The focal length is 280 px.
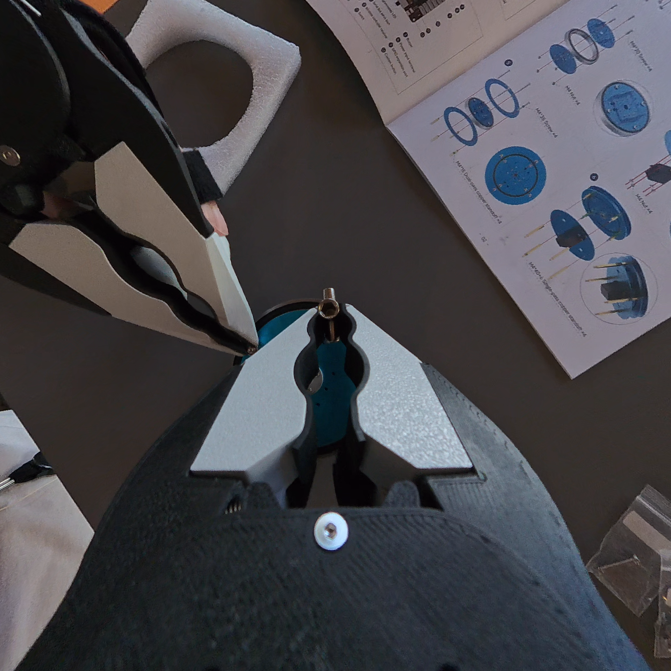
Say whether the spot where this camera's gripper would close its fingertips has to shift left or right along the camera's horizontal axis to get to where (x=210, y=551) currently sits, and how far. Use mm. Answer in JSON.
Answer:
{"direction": "left", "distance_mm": 20}

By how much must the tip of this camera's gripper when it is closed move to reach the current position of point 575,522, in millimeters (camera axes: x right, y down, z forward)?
(150, 129, 21)

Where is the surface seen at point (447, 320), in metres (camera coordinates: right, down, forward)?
(0.074, -0.010, 0.188)

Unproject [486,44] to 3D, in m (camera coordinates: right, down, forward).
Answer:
(0.103, -0.199, 0.193)

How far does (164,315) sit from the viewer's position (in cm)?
13.3

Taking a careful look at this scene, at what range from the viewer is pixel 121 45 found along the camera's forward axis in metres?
0.12

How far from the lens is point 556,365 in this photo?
181 millimetres

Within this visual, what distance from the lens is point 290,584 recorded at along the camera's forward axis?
0.04 metres

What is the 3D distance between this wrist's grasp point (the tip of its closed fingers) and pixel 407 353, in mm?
62

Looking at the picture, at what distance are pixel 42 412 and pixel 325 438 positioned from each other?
209mm

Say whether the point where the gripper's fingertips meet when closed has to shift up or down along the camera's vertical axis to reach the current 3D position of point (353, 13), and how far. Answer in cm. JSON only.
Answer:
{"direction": "up", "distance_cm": 20.3}

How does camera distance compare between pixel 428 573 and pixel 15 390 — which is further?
pixel 15 390

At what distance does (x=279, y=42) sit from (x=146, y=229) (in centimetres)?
18.0

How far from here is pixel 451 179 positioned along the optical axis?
0.630ft

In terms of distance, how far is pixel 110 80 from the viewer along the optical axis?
9.3 centimetres

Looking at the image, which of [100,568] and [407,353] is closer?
[100,568]

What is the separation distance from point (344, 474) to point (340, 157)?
218 mm

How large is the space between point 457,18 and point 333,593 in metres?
0.30

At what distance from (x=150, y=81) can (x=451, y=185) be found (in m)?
0.24

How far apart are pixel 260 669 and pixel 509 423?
0.19 m

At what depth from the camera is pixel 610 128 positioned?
7.34 inches

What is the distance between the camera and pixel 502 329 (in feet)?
0.61

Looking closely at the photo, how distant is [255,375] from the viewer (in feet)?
0.30

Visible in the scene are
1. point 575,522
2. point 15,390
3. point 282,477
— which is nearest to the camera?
point 282,477

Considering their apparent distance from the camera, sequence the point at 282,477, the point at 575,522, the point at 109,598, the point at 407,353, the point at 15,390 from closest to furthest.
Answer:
the point at 109,598 → the point at 282,477 → the point at 407,353 → the point at 575,522 → the point at 15,390

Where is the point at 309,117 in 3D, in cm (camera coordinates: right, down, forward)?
(-1.9, -15.7, 20.2)

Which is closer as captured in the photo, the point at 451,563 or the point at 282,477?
the point at 451,563
